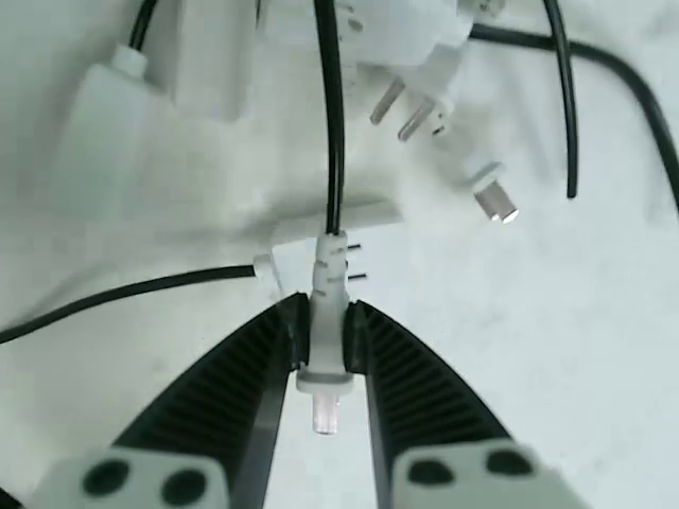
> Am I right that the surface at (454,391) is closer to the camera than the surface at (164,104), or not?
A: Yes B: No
A
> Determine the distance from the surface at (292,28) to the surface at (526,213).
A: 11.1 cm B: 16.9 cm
A
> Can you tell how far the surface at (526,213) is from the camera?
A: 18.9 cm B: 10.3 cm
A
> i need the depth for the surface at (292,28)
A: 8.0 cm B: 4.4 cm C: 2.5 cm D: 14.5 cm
D
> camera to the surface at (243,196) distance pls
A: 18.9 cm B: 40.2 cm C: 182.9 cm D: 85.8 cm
A
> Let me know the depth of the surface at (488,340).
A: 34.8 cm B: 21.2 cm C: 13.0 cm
B
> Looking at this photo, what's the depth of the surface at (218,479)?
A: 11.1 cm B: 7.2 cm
B
